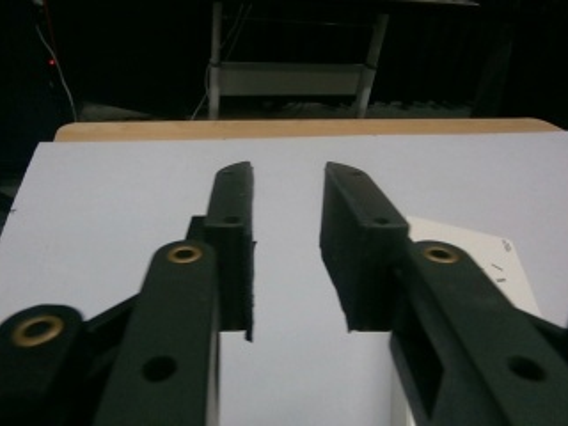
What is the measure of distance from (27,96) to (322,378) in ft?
5.42

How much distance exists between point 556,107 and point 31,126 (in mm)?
1874

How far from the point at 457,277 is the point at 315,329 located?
0.20m

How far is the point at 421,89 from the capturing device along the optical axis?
2708 mm

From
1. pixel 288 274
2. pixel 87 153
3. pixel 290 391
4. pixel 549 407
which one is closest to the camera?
pixel 549 407

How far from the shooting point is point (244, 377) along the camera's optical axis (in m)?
0.22

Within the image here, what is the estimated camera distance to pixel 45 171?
368 mm

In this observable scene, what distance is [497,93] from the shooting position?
151.7 cm

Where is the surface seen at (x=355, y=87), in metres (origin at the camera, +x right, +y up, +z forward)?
(0.371, 0.650, 2.026)

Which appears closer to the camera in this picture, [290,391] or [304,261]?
[290,391]

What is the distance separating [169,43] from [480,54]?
203.2 cm

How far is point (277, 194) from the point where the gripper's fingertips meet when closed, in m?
0.28

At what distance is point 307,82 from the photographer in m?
1.95

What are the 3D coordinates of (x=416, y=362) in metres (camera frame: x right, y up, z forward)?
(0.025, -0.029, 0.074)

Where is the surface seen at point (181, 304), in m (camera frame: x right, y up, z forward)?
(-0.016, -0.014, 0.060)

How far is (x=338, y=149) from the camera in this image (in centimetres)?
48.5

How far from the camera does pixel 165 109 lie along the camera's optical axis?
2.01 m

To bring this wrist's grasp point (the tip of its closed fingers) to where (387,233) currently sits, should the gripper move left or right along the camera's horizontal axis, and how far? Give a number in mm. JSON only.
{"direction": "right", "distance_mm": 18}

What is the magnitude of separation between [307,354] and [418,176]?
0.29 metres

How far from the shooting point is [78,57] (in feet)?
5.99

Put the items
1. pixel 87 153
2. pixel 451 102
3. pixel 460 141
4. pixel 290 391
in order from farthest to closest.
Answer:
pixel 451 102 > pixel 460 141 > pixel 87 153 > pixel 290 391

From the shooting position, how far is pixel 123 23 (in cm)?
176.1

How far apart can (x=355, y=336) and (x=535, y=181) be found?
35.8cm

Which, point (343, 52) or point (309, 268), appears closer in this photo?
point (309, 268)

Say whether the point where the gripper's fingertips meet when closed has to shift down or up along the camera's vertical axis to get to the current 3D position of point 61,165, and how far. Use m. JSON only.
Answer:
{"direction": "up", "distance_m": 0.050}

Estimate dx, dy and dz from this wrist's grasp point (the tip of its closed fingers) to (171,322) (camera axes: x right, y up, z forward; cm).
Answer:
(-2.0, -1.4, -5.6)
